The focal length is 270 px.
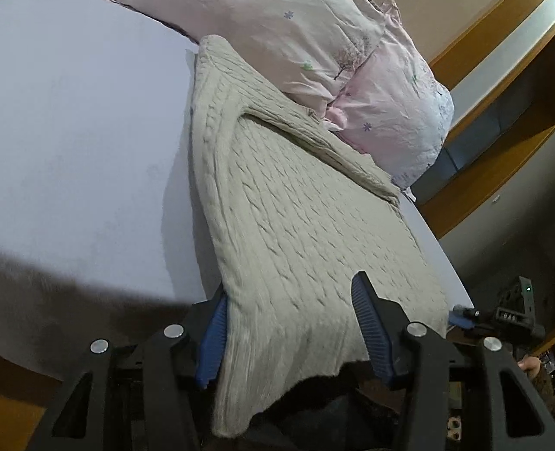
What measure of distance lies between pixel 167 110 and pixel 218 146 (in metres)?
0.058

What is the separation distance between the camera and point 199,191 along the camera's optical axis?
0.465 ft

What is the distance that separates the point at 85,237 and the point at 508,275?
3570 millimetres

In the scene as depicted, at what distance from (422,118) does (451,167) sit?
1449 millimetres

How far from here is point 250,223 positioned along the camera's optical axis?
0.523ft

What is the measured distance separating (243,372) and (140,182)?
103mm

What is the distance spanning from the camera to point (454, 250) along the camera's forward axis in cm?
199.5

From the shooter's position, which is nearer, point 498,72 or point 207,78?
point 207,78

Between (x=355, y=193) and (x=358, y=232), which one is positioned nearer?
(x=358, y=232)

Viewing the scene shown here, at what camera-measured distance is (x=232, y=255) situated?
11.8cm

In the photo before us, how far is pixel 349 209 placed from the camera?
0.995 feet

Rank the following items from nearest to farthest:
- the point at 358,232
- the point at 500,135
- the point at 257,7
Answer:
the point at 358,232 → the point at 257,7 → the point at 500,135

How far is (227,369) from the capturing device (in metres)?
0.087

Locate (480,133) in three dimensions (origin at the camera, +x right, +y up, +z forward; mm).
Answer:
(1502, 671, 1473)

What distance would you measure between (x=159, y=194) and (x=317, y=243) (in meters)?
0.120

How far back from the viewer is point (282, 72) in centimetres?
43.6

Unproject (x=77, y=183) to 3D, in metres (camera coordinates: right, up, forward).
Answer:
(-0.092, 0.018, 0.095)

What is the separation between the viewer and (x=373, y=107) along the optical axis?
0.567m

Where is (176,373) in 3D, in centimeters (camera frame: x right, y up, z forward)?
(-2.9, -4.2, 6.3)

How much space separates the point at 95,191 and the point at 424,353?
0.142 metres

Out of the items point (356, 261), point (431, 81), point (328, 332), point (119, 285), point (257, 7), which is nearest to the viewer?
point (119, 285)

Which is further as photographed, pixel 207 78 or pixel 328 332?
pixel 207 78

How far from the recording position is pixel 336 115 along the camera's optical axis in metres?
0.569
